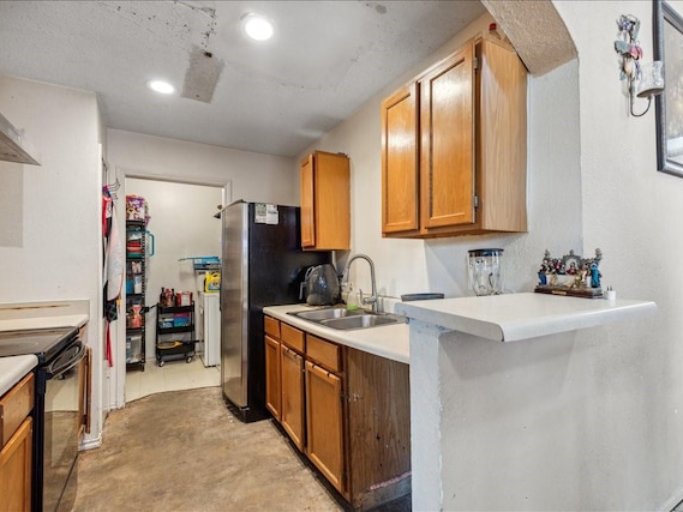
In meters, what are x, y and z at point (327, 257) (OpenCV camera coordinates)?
(-0.13, 0.01, 3.08)

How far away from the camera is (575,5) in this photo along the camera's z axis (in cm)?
111

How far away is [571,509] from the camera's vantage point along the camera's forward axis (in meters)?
1.08

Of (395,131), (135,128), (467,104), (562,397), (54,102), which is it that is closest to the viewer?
(562,397)

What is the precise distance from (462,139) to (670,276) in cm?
118

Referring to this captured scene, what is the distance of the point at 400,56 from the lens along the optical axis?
2012 mm

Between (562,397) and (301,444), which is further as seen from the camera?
(301,444)

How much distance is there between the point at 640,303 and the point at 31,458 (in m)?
2.05

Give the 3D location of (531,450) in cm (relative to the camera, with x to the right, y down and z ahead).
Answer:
(56, 58, 98)

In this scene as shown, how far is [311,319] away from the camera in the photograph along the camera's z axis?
2.31m

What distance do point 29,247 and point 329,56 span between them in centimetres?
223

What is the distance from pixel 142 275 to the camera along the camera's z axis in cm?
395

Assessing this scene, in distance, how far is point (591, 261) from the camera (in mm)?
1060

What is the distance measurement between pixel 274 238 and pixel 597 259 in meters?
2.21

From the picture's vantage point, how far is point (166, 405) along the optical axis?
2.93 m

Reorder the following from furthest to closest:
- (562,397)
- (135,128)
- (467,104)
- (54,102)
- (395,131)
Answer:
(135,128) → (54,102) → (395,131) → (467,104) → (562,397)

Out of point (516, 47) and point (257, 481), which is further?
point (257, 481)

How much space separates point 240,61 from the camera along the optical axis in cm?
204

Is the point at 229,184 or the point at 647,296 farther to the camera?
the point at 229,184

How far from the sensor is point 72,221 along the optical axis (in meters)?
2.30

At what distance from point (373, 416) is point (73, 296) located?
6.86ft

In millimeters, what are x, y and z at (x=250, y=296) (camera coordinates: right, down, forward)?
(-708, 319, 2660)

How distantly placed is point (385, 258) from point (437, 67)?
1.28 metres
